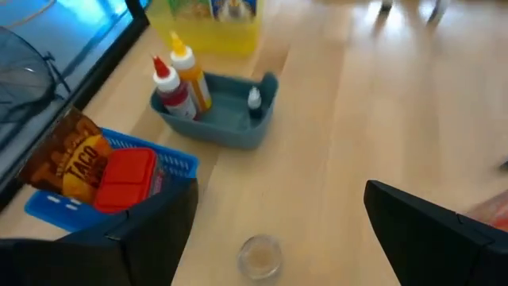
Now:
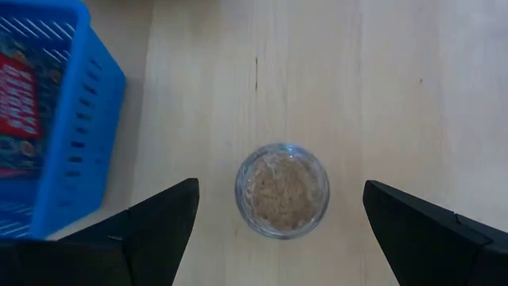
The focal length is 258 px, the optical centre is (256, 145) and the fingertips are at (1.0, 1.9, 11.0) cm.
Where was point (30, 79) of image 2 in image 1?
[161, 181]
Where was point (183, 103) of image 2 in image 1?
[223, 204]
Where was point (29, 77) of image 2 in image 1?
[162, 180]
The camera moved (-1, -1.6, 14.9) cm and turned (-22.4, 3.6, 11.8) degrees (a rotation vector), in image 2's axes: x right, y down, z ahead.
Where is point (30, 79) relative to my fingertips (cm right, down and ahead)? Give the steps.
In image 1: (161, 181)
Lens distortion: small
Corrected for the turn = (161, 181) rotated by (22.4, -3.6, -11.8) degrees = (140, 100)
Shift in x = 140 - 30 = 110 px
Pixels from centre = 140 - 256 = -116 px
Depth = (focal length · move right - pixels from centre · move ahead) / shift = (258 · (-1) - (-116) · 14.9) / 110 = (-258 - (-1728.4)) / 110 = 1470.4 / 110 = 13.4 cm
Right of the camera ≈ -11.9 cm
Down from the camera ≈ -3.5 cm
From the fingertips = (right, down, depth) - fingertips = (-11.9, -3.5, 13.4) - (1.0, 1.9, 11.0) = (-12.9, -5.4, 2.4) cm
Between the fingers? no
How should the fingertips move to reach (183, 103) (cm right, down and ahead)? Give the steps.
In image 1: (223, 204)
Lens distortion: small
Corrected for the turn = (223, 204) rotated by (22.4, -3.6, -11.8) degrees = (209, 110)
Shift in x = 209 - 183 = 26 px
Pixels from centre = 209 - 256 = -47 px
Depth = (focal length · move right - pixels from centre · move ahead) / shift = (258 · (-1) - (-47) · 14.9) / 26 = (-258 - (-700.3)) / 26 = 442.3 / 26 = 17.0 cm
Right of the camera = (x - centre x) · depth / focal length = (183 - 256) · 17.0 / 258 = -4.8 cm
Down from the camera = (y - centre y) · depth / focal length = (103 - 145) · 17.0 / 258 = -2.8 cm
From the fingertips = (right, down, depth) - fingertips = (-4.8, -2.8, 17.0) - (1.0, 1.9, 11.0) = (-5.8, -4.7, 6.0) cm
Between the fingers? no
